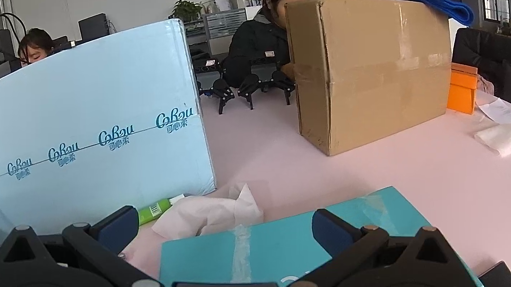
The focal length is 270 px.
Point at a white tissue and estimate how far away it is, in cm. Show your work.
Pixel: (190, 216)
Edge pixels: (154, 224), (255, 202)
Size in pixels = √((255 − 154)² + (224 − 202)²) = 103 px
Actual size ≈ 14.5 cm
Depth = focal length × actual size / size in pixels = 270 × 14.5 / 103 = 38.0 cm
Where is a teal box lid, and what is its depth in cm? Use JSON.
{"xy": [280, 251], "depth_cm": 26.2}
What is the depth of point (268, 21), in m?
1.05
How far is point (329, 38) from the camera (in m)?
0.37
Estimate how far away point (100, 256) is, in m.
0.07
